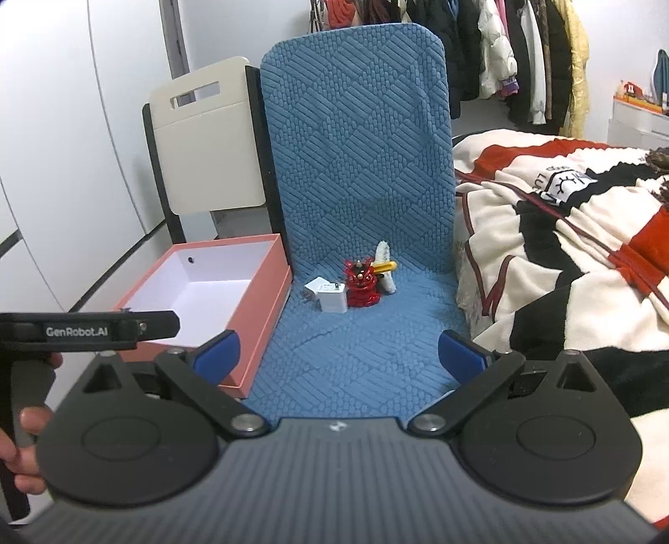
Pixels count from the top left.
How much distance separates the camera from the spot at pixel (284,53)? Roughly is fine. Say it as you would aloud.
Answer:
forty-six centimetres
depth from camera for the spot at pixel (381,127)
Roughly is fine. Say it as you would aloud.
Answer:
fifty-one centimetres
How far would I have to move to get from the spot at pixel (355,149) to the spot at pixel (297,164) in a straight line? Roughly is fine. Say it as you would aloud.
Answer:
eleven centimetres
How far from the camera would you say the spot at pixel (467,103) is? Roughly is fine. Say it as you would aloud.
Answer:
one hundred twenty-eight centimetres
